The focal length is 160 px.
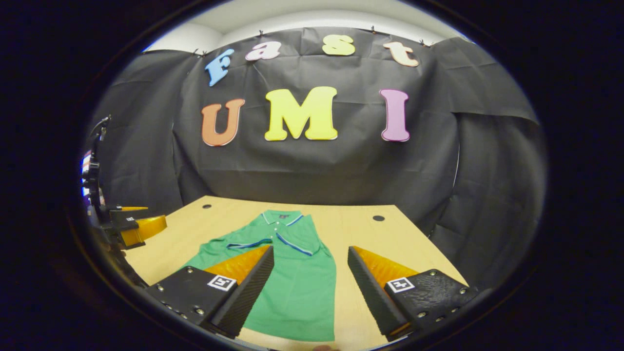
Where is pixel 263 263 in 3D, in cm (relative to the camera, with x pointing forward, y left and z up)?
(11.2, 4.2, -8.1)

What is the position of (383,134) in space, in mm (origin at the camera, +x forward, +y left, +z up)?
(654, -330, 240)

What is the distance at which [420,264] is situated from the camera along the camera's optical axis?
0.983 feet

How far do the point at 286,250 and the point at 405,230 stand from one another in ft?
1.408

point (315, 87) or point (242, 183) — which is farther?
point (242, 183)

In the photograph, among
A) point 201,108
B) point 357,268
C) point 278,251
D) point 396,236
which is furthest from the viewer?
point 201,108

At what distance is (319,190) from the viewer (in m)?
0.771

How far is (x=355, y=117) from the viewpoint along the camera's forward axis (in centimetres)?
68.1

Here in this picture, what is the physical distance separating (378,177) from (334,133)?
1.056 feet

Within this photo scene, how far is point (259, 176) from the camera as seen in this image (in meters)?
0.772

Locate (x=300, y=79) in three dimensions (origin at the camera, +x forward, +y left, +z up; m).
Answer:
(0.679, 0.069, 0.608)

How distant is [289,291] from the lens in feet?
0.861

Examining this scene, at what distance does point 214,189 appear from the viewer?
0.809m

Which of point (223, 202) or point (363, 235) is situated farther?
point (223, 202)

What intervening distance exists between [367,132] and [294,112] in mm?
371

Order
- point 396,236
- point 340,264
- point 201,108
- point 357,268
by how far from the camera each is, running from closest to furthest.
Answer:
point 357,268, point 340,264, point 396,236, point 201,108

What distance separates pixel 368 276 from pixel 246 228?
0.519 meters

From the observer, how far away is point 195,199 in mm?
771

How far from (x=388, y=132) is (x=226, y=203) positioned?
0.908m

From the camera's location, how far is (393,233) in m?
0.478

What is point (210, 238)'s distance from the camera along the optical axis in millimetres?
428

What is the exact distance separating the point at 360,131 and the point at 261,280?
2.395 ft

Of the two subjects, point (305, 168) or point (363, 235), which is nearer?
point (363, 235)
